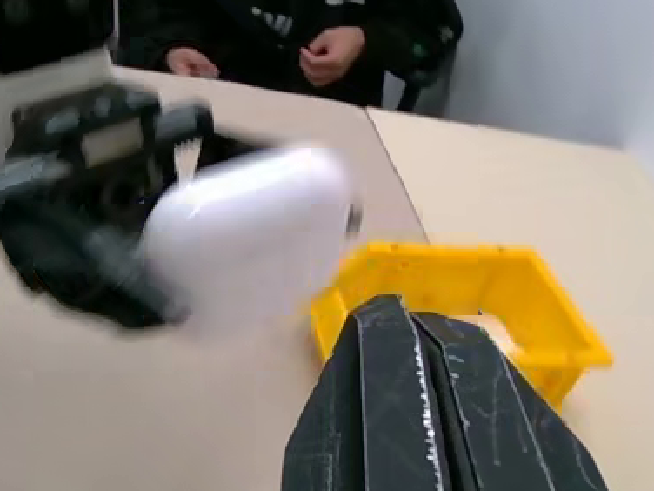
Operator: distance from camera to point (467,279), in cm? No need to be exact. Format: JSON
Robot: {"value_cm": 50}
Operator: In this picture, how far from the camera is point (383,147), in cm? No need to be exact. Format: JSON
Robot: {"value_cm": 79}
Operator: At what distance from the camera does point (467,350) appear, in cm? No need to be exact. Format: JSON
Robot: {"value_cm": 8}
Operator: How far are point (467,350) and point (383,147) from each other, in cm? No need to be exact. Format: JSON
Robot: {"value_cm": 72}
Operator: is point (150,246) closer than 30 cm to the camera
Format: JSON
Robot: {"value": true}
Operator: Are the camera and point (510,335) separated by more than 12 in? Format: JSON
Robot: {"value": true}
